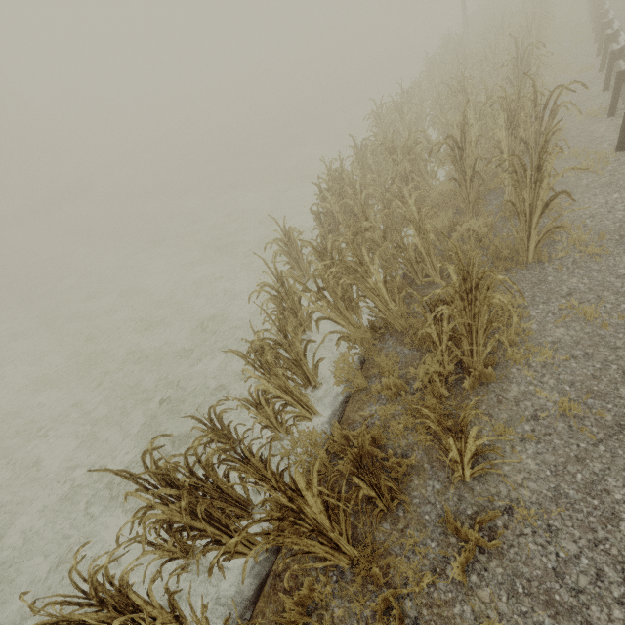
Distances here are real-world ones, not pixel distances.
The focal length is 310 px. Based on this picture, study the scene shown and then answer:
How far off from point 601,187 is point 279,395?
6.74m

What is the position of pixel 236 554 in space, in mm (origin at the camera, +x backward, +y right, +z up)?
(-3324, -805, -2571)

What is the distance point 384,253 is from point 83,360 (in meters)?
8.95

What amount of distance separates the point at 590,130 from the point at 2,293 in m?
28.1

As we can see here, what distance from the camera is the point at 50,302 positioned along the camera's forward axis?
569 inches

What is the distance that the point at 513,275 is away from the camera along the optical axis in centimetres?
483

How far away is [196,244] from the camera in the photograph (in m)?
13.0

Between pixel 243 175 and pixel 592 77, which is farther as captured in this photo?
pixel 243 175

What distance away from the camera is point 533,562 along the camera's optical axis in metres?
2.53

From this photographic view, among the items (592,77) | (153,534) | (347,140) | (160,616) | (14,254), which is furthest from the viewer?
(14,254)

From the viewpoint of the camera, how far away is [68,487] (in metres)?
5.64

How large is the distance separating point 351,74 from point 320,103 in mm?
12361

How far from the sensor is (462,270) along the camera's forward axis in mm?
3055

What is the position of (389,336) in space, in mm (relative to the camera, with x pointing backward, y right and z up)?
(-4941, 1212, -378)

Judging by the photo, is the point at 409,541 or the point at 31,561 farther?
the point at 31,561

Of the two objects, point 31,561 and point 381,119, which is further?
point 381,119

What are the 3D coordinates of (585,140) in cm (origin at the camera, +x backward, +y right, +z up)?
(-700, 612, 386)

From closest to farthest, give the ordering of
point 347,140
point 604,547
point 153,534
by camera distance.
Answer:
point 604,547
point 153,534
point 347,140

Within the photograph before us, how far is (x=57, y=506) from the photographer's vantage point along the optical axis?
5.42 meters

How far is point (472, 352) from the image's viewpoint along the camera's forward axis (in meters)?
3.67
